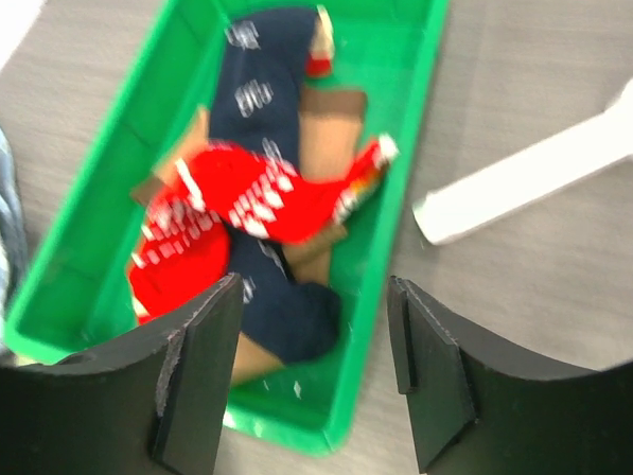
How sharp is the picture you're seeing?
Rather soft and slightly blurry.
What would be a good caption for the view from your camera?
A gripper over a green bin holding red and dark blue items with white markings.
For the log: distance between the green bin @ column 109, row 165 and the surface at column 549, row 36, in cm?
Approximately 38.2 centimeters
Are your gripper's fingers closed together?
No, there is a gap between them.
